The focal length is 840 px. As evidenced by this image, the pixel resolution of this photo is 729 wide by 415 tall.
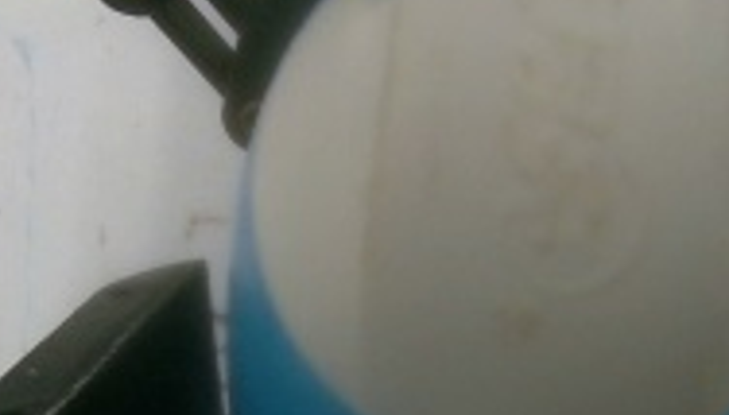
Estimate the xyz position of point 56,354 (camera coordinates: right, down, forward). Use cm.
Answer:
(-2.9, 1.4, 8.1)

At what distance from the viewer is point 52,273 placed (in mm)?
294

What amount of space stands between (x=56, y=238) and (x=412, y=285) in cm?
24.4

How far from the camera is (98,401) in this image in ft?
0.25

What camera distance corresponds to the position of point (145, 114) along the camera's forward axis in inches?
12.03

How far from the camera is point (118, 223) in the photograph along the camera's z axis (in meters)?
0.30

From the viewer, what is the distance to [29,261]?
296mm

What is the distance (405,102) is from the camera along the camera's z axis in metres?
0.08

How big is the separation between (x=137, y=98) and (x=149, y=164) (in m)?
0.03

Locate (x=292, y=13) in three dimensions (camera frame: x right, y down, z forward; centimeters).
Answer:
(-0.8, -2.4, 10.7)

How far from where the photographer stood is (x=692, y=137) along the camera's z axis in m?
0.07

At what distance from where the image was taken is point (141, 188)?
0.980 feet

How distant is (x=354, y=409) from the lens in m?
0.08

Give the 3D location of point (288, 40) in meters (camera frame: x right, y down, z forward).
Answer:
(-0.009, -0.020, 0.107)
